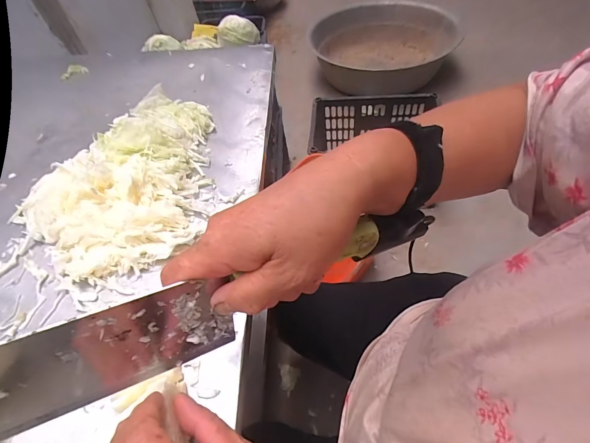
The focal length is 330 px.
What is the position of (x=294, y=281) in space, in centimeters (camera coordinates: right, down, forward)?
(0.0, 3.3, 18.1)

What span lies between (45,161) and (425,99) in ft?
4.085

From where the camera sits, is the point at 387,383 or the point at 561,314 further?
the point at 387,383

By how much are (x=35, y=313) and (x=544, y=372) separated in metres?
0.406

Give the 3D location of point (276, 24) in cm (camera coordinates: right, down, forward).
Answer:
(-12.8, -140.0, 236.3)

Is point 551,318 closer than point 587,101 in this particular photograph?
Yes

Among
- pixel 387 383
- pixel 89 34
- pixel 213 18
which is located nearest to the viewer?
pixel 387 383

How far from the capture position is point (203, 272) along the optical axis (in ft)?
0.598

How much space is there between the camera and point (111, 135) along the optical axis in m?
0.401

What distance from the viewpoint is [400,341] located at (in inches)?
16.30

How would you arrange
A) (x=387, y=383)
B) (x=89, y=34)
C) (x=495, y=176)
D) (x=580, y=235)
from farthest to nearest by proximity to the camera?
(x=89, y=34) → (x=387, y=383) → (x=495, y=176) → (x=580, y=235)

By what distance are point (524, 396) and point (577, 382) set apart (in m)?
0.033

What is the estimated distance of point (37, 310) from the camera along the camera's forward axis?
1.037 ft

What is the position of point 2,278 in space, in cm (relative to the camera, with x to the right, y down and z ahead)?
(-29.5, 5.7, 33.6)

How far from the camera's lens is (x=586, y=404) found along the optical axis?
0.164 m

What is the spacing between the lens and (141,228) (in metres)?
0.323

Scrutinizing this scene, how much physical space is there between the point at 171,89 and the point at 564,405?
553mm

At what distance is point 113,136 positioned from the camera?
0.400 meters

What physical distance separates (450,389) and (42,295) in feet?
1.226

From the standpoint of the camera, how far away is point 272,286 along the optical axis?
0.181 meters

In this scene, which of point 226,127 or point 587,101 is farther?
point 226,127

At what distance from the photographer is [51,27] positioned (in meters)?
1.103

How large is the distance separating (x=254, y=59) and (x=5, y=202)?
39.9cm
